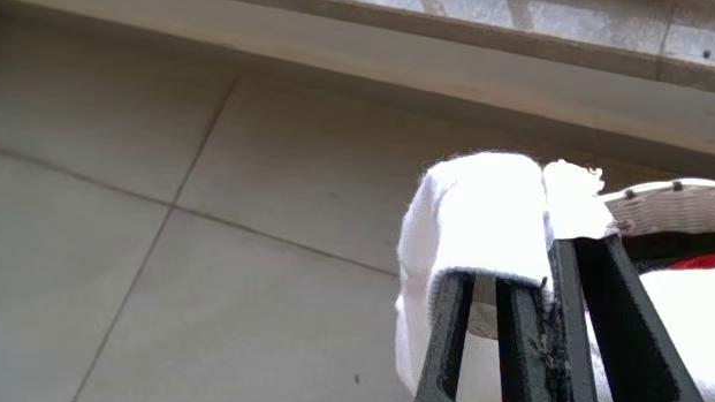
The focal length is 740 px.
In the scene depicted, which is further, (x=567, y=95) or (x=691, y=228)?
(x=567, y=95)

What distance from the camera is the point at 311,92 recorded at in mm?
1203

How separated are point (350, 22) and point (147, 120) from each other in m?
0.49

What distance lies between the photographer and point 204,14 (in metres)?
1.15

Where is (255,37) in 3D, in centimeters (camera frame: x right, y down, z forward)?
(-14.6, -24.1, 114.2)

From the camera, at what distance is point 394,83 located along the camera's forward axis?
3.488 feet

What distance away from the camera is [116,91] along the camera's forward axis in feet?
4.47

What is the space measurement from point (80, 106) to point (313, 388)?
69.4cm

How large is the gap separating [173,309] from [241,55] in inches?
16.01

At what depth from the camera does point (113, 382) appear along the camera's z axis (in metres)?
1.12

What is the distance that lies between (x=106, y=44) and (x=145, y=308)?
0.53 meters

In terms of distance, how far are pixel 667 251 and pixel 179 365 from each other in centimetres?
72.7

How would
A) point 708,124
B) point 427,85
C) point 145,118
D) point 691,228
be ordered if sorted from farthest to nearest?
point 145,118
point 427,85
point 708,124
point 691,228

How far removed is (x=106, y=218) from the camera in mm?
1257

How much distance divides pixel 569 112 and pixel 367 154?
321 mm

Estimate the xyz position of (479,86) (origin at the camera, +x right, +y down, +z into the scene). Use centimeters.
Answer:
(16.2, -14.9, 96.9)

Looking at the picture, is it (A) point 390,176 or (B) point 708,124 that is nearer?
(B) point 708,124

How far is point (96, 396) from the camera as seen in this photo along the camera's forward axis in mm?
1123

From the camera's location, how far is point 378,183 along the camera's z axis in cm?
109.4

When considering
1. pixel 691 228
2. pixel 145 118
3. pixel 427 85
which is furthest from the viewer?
pixel 145 118

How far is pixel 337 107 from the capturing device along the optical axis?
1.17 metres

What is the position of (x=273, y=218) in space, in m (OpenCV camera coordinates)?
(-0.120, 0.026, 1.142)

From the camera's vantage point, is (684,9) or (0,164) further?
(0,164)
